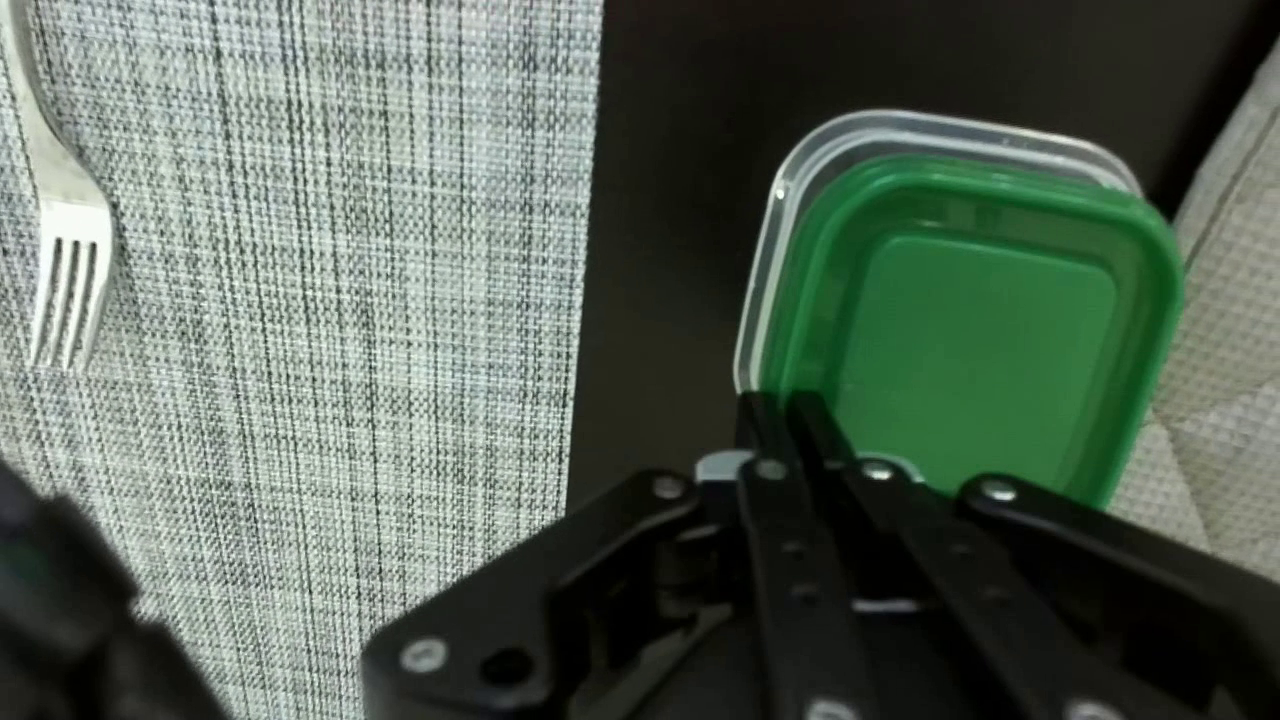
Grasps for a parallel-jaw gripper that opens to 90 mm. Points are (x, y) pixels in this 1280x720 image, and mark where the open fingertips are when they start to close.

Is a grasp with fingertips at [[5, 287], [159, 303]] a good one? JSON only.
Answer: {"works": true}

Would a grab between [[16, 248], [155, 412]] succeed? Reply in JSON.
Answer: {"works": false, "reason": "slips"}

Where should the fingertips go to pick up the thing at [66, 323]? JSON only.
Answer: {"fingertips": [[11, 283], [153, 304]]}

